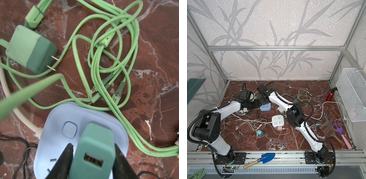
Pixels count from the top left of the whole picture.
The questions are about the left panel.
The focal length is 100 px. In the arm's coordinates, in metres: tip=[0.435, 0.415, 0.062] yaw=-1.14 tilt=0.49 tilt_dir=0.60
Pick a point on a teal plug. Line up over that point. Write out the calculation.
Teal plug: pixel (95, 153)
Where the gripper would land: (89, 147)
Error right in the image ≈ 0.007 m
Error up in the image ≈ 0.010 m (measured in the arm's xy plane; from this camera angle, the point appears below the landing spot)
Image right, in the arm's axes = (cos(yaw), sin(yaw)) = (cos(-1.14), sin(-1.14)) = (0.418, -0.909)
Image up, in the arm's axes = (-sin(yaw), cos(yaw)) = (0.909, 0.418)
Move = error right * image right + error up * image up = 0.007 * (0.418, -0.909) + 0.010 * (0.909, 0.418) = (0.012, -0.002) m
Target = tip + move = (0.435, 0.415) + (0.012, -0.002) = (0.447, 0.413) m
Distance to move = sqrt(0.012^2 + (-0.002)^2) = 0.012 m
Already lined up (within 0.02 m)? 0.012 < 0.02, so yes
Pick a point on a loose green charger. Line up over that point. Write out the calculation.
Loose green charger: pixel (31, 49)
Where the gripper would land: (89, 147)
Error right in the image ≈ -0.070 m
Error up in the image ≈ 0.096 m
Image right, in the arm's axes = (cos(yaw), sin(yaw)) = (cos(-1.14), sin(-1.14)) = (0.418, -0.909)
Image up, in the arm's axes = (-sin(yaw), cos(yaw)) = (0.909, 0.418)
Move = error right * image right + error up * image up = -0.070 * (0.418, -0.909) + 0.096 * (0.909, 0.418) = (0.058, 0.104) m
Target = tip + move = (0.435, 0.415) + (0.058, 0.104) = (0.493, 0.519) m
Distance to move = sqrt(0.058^2 + 0.104^2) = 0.119 m
Already lined up (within 0.02 m)? 0.119 >= 0.02, so no
